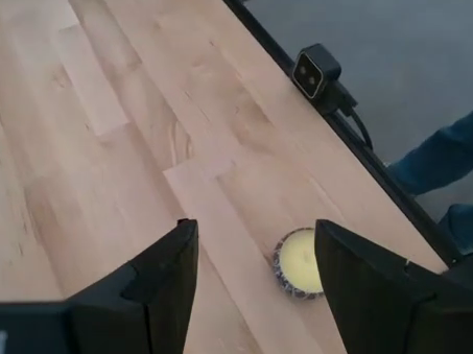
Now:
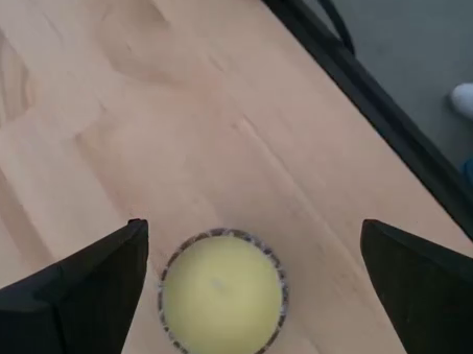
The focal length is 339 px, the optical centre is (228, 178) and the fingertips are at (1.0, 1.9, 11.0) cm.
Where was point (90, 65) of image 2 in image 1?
[226, 139]
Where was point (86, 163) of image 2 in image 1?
[223, 192]
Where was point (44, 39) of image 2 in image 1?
[200, 123]
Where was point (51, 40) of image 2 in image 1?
[204, 123]
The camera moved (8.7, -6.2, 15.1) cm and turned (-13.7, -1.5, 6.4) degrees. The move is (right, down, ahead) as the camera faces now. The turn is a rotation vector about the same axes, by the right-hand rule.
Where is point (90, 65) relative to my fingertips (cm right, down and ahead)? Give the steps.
Same point in image 1: (226, 139)
Lens distortion: small
Without the rotation = (226, 139) rotated by (13.7, 1.5, -6.4) degrees = (226, 53)
Disparity in x = 226 - 90 = 136 px
Pixels from centre = 226 - 228 = -2 px
Depth = (focal length * move right - pixels from centre * move ahead) / disparity = (339 * 8.7 - (-2) * 15.1) / 136 = (2949.3 - (-30.2)) / 136 = 2979.5 / 136 = 21.9 cm
Right of the camera = (x - centre x) * depth / focal length = (90 - 228) * 21.9 / 339 = -8.9 cm
Down from the camera = (y - centre y) * depth / focal length = (65 - 178) * 21.9 / 339 = -7.3 cm
Offset = (right, down, depth) - fingertips = (-8.9, -7.3, 21.9) - (1.0, 1.9, 11.0) = (-9.9, -9.2, 10.9) cm
Between the fingers? no
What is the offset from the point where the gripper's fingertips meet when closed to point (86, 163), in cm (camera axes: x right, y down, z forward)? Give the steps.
Same point in image 1: (223, 192)
Lens distortion: small
Without the rotation = (223, 192) rotated by (13.7, 1.5, -6.4) degrees = (229, 110)
Disparity in x = 229 - 86 = 143 px
Pixels from centre = 229 - 228 = 1 px
Depth = (focal length * move right - pixels from centre * move ahead) / disparity = (339 * 8.7 - 1 * 15.1) / 143 = (2949.3 - 15.1) / 143 = 2934.2 / 143 = 20.5 cm
Right of the camera = (x - centre x) * depth / focal length = (86 - 228) * 20.5 / 339 = -8.6 cm
Down from the camera = (y - centre y) * depth / focal length = (163 - 178) * 20.5 / 339 = -0.9 cm
Offset = (right, down, depth) - fingertips = (-8.6, -0.9, 20.5) - (1.0, 1.9, 11.0) = (-9.6, -2.8, 9.5) cm
Between the fingers? no
